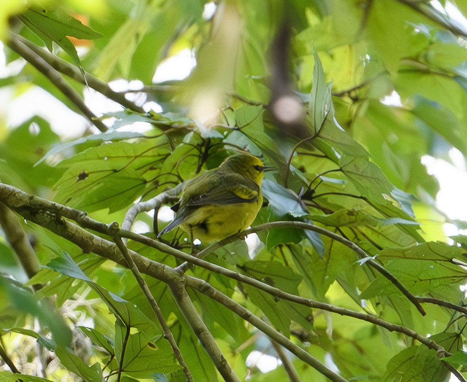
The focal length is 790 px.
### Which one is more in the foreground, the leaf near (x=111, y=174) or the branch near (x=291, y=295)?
branch

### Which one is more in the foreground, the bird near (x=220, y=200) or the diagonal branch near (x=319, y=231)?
diagonal branch

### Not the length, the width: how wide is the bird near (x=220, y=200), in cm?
6.2

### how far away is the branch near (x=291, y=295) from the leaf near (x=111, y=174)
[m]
0.188

